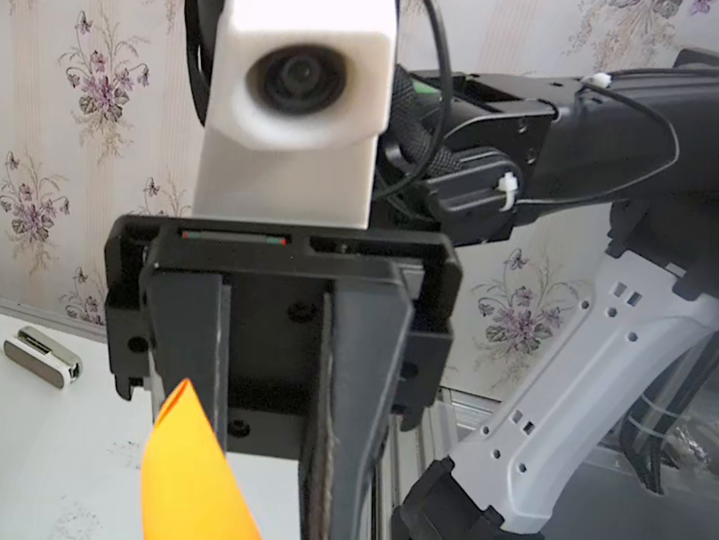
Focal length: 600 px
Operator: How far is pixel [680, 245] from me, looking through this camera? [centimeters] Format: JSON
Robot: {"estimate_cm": 43.9}
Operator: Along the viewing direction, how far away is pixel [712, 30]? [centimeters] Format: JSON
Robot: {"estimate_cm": 70.1}
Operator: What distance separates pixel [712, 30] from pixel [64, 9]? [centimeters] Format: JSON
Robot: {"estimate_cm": 67.3}
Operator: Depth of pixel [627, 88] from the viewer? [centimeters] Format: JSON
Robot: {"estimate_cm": 34.3}
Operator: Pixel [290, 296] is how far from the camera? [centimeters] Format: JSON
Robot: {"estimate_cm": 17.3}
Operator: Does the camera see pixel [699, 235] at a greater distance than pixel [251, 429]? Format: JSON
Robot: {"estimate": true}
